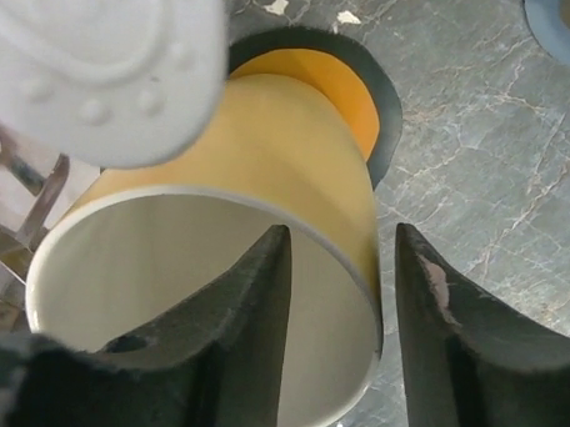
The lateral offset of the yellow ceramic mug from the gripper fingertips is 5.9 cm left.
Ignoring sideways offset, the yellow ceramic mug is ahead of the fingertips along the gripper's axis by 2.0 cm.
